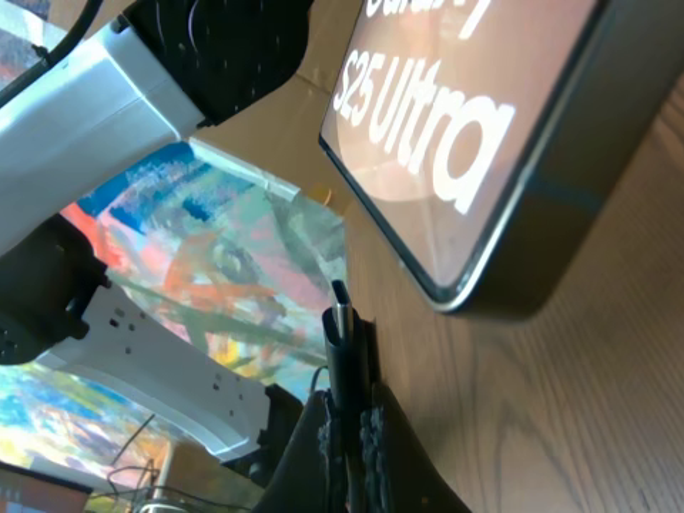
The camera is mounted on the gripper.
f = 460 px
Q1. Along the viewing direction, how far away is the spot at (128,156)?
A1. 7.9 inches.

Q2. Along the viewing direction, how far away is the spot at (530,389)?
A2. 14.8 inches.

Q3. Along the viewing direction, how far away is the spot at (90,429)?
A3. 58.0 inches.

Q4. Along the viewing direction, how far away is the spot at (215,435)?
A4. 15.5 inches.

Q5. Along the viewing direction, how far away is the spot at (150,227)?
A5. 40.5 inches.

